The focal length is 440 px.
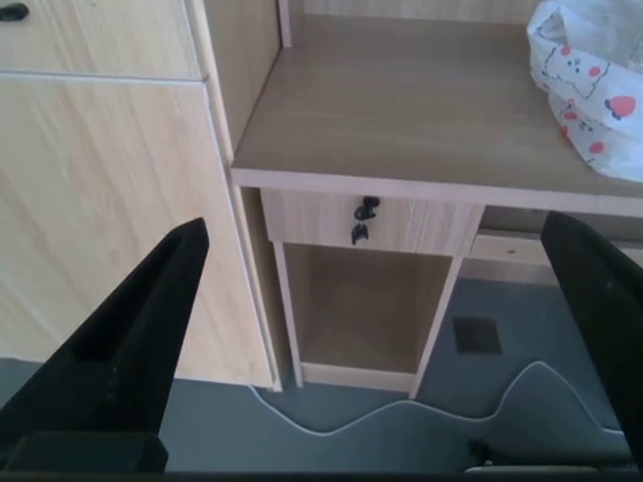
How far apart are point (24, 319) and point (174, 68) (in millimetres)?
696

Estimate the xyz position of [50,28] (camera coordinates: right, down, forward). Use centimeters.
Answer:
(-26.3, -20.6, 43.4)

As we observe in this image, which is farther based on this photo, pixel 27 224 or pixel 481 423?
pixel 481 423

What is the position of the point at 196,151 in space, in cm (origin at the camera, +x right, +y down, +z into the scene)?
(-14.7, -10.4, 52.3)

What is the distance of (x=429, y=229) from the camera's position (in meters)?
0.596

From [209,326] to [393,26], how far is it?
0.640 meters

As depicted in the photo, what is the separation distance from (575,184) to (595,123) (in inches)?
3.07

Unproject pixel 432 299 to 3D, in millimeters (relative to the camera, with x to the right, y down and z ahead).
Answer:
(207, 110, 818)

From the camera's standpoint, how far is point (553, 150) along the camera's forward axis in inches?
22.18

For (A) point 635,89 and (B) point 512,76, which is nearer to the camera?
(A) point 635,89

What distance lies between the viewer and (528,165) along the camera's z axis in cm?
54.3

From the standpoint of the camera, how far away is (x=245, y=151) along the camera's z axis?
56.0cm

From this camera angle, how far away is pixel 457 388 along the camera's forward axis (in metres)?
1.042

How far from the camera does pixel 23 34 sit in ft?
1.451

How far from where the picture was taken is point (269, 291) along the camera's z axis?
2.562ft

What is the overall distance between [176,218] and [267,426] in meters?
0.607

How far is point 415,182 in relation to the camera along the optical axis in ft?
1.715

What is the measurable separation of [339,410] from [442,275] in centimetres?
47.7

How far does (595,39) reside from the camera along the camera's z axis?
0.615 meters

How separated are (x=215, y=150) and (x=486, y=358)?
0.879 m

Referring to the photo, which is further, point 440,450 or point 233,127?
point 440,450

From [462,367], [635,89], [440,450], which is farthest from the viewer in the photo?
[462,367]

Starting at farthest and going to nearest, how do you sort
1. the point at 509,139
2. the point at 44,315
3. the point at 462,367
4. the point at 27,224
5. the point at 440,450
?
the point at 462,367 → the point at 440,450 → the point at 44,315 → the point at 27,224 → the point at 509,139
